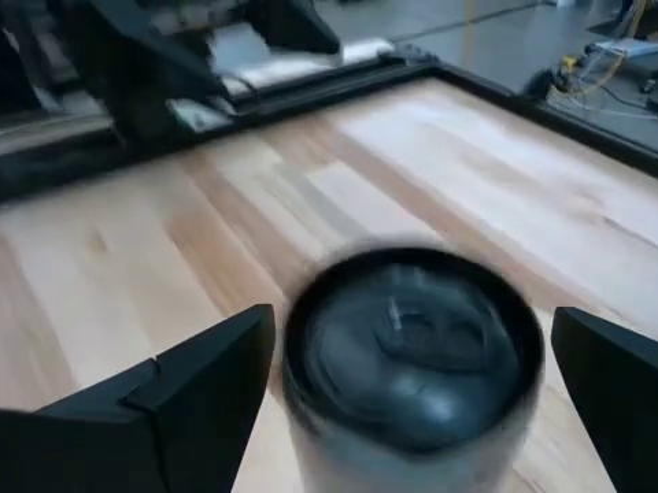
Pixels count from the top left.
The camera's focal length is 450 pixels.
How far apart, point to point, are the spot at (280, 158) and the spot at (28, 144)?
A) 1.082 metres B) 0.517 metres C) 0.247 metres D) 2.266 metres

C) 0.247 metres

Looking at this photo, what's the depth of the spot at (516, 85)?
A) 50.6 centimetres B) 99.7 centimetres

A) 50.6 centimetres

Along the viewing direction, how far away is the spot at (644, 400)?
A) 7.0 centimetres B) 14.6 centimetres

A) 7.0 centimetres

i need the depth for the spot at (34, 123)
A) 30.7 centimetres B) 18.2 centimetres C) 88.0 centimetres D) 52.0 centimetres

D) 52.0 centimetres

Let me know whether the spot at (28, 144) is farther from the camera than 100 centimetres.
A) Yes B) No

B) No

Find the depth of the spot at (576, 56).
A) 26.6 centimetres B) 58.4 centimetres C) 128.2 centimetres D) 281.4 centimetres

D) 281.4 centimetres

